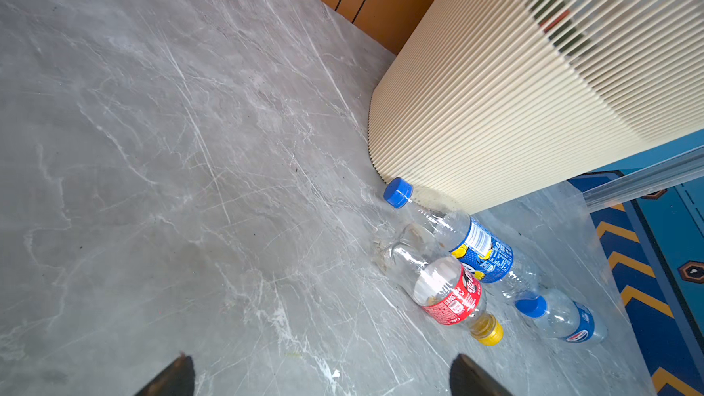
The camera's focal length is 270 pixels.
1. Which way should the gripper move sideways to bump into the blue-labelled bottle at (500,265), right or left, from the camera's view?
Right.
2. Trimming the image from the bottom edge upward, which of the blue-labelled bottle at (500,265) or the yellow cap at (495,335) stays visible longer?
The blue-labelled bottle.
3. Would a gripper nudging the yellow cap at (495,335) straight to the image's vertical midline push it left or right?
Left.
